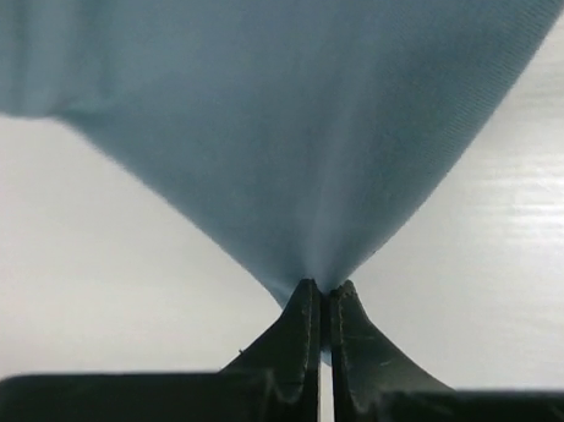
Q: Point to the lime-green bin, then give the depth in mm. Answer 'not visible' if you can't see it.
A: not visible
Q: What's the camera depth reading for the point at [222, 343] (mm)? A rough figure will do.
A: 266mm.
Q: Where in the image can you see the cloth? Answer 'not visible' if you can't see it.
A: [294, 78]
